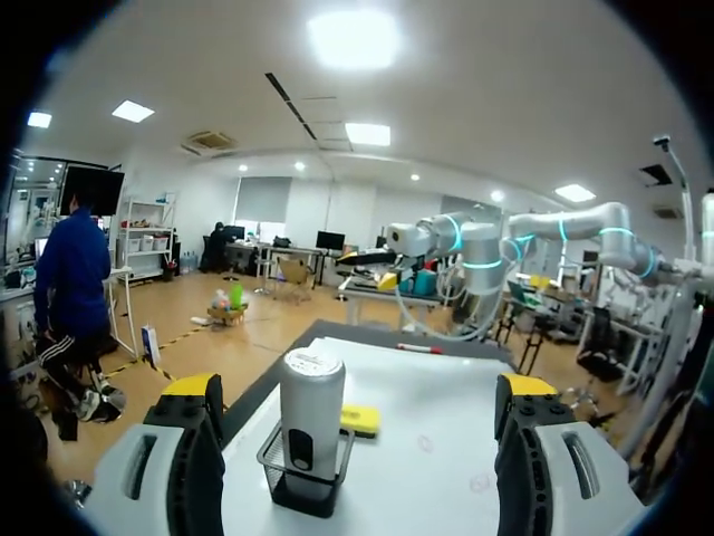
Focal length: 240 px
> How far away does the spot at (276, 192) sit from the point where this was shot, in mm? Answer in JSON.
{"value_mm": 5069}
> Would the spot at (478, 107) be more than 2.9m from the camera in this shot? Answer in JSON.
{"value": false}
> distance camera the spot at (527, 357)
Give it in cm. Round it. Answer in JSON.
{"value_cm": 228}
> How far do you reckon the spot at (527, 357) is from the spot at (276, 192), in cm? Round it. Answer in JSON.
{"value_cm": 577}
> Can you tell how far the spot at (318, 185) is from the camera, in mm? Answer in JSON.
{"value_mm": 5061}
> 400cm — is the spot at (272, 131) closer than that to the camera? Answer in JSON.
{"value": true}
